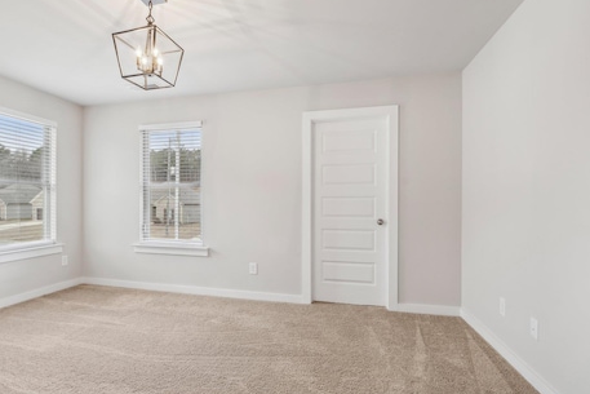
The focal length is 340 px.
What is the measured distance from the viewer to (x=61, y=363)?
90.8 inches

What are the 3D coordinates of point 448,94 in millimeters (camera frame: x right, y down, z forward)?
(1551, -1036, 3690)

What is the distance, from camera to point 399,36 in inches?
114

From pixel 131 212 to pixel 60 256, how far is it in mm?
1050

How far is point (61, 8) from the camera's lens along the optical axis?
7.53 ft

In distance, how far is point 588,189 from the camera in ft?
5.92

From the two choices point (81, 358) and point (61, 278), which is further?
point (61, 278)

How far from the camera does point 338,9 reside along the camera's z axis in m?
2.46

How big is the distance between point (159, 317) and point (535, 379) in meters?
3.08

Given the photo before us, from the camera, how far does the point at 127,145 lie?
446cm

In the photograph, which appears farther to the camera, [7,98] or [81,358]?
[7,98]

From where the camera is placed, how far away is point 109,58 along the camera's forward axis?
312 cm

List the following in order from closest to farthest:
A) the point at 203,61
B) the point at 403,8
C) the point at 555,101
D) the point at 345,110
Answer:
the point at 555,101 < the point at 403,8 < the point at 203,61 < the point at 345,110

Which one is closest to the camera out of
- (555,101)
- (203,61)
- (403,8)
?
(555,101)

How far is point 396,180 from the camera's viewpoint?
3.73 meters

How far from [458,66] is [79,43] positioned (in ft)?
11.5

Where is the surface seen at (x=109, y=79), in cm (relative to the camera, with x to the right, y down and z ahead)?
(-204, -128, 363)

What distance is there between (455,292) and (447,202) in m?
0.93

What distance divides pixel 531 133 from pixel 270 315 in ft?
8.68

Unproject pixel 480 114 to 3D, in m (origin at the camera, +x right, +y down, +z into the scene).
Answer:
(1.62, -0.72, 3.20)

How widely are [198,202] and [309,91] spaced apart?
6.26 ft

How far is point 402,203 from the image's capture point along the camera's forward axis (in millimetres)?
3743

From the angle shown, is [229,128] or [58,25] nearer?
[58,25]
